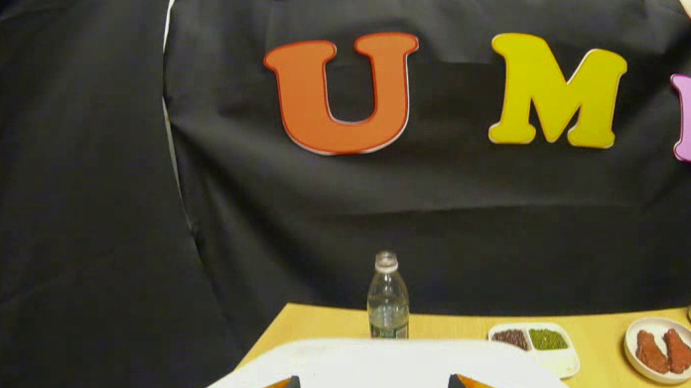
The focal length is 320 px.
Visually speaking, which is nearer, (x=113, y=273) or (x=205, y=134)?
(x=113, y=273)

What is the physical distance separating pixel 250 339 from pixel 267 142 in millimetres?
620

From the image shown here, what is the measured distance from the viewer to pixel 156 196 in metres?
0.647

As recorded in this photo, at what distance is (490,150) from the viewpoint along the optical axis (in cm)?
60.0

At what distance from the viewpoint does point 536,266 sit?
2.020ft

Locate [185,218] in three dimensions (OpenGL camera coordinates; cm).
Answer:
(-39.7, -5.1, -71.3)

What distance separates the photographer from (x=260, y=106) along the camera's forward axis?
25.86 inches

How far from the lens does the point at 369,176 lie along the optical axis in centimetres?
65.5

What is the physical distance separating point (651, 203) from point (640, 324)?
0.379 metres

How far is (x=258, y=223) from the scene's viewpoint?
72.3cm

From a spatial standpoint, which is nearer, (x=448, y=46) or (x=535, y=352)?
(x=535, y=352)

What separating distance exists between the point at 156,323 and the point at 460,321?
689mm

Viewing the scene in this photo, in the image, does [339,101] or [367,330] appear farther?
[339,101]

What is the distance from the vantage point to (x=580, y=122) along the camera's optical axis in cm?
53.4

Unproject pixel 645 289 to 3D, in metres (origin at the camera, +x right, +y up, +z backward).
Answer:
(0.839, -0.251, -0.548)

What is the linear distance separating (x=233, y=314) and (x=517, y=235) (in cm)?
77.0

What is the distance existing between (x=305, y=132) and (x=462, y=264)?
1.547ft

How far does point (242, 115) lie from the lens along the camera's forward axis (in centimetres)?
66.5

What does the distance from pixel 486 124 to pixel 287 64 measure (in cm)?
43.5

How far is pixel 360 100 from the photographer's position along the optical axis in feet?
2.033

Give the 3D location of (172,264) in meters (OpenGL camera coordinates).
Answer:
(-0.425, -0.170, -0.670)
